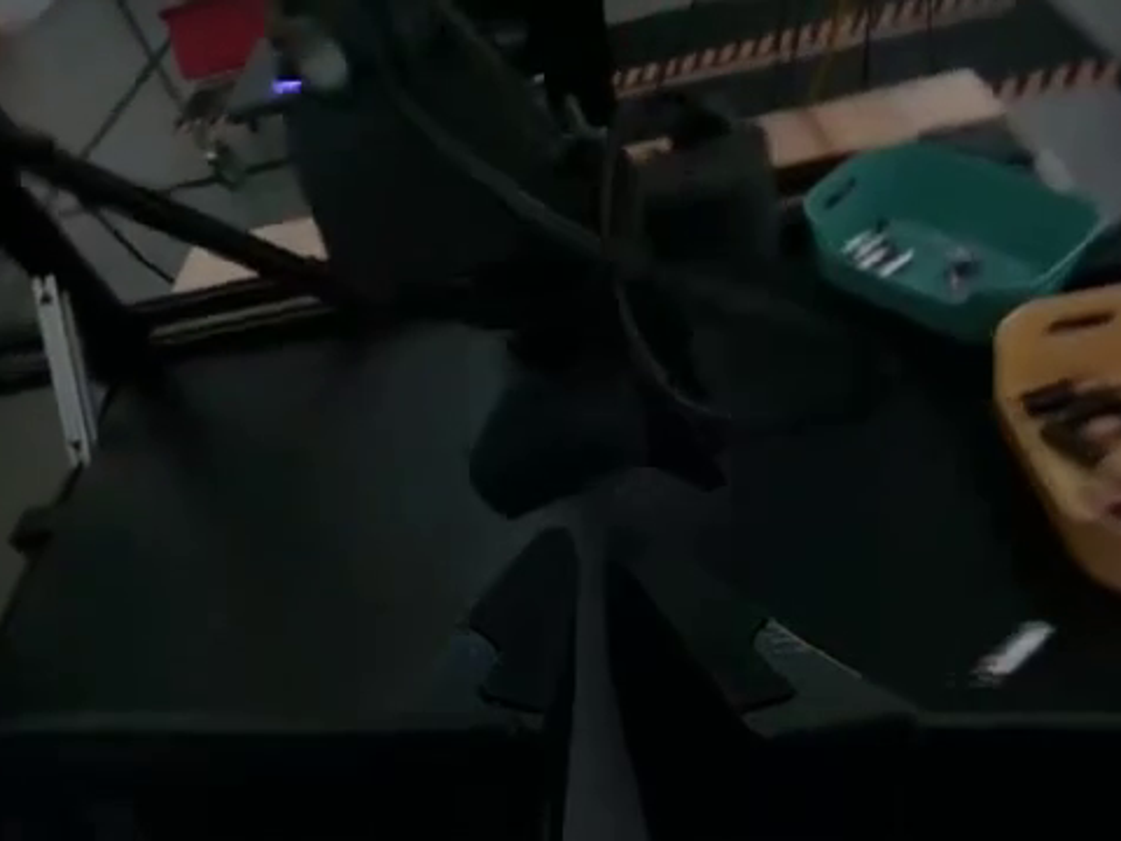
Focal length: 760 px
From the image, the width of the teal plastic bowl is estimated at 16.2 centimetres.
